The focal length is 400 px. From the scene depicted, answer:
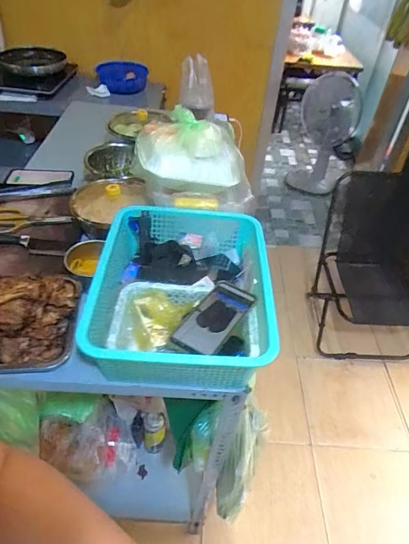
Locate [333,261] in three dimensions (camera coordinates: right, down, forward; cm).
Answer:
(60.9, -4.8, 187.1)

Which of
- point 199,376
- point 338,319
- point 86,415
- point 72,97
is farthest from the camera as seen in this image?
point 338,319

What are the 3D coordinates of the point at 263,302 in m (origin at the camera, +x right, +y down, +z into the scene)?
(0.103, 0.053, 0.688)

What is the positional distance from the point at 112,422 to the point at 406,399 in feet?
3.918

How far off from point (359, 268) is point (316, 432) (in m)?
0.844

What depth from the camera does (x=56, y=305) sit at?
64.9 centimetres

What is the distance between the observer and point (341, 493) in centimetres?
136.5

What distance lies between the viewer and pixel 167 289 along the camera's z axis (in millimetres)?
710

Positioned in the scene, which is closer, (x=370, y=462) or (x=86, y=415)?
(x=86, y=415)

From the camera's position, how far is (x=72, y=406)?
3.921 ft

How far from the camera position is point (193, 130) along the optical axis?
87.4 cm

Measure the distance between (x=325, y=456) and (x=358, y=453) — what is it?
126 millimetres

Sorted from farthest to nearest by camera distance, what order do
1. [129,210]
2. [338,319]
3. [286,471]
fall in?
1. [338,319]
2. [286,471]
3. [129,210]

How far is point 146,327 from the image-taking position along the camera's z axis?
0.647 m

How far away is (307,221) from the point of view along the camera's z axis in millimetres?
2617

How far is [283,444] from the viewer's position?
1.443 meters

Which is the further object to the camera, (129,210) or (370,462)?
(370,462)

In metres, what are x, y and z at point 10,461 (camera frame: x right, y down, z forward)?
(-0.177, 0.174, 0.363)

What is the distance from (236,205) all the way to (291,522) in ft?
3.390

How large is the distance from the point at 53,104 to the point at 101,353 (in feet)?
4.805

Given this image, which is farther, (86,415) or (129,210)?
(86,415)

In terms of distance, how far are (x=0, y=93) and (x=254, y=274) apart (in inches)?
58.87

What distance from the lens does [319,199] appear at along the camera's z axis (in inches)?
106.90
